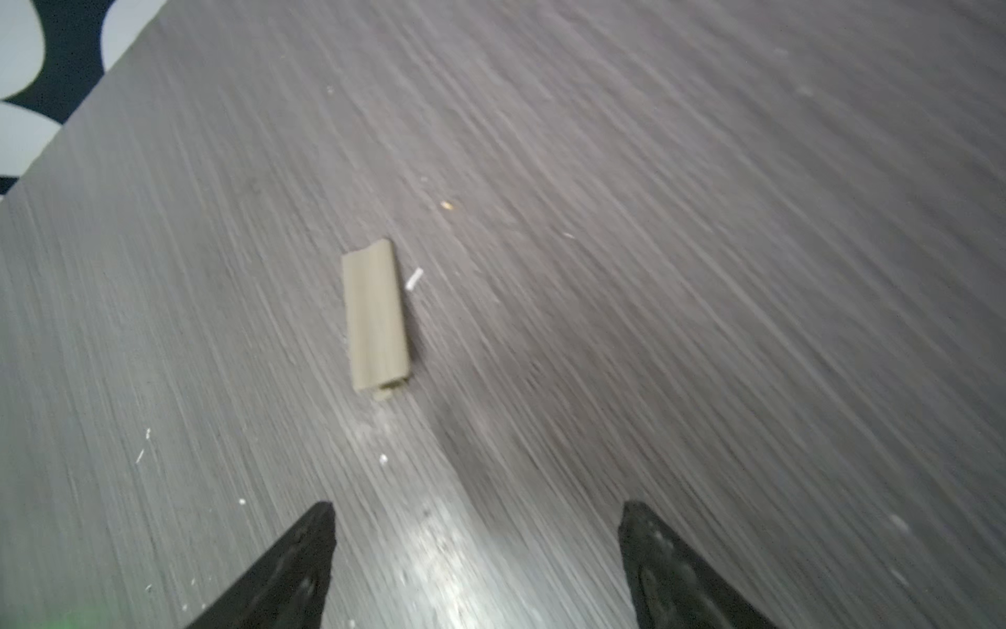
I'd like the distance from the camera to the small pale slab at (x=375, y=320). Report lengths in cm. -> About 14 cm from the camera.
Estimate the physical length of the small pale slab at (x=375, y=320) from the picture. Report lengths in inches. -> It's 2 in long.
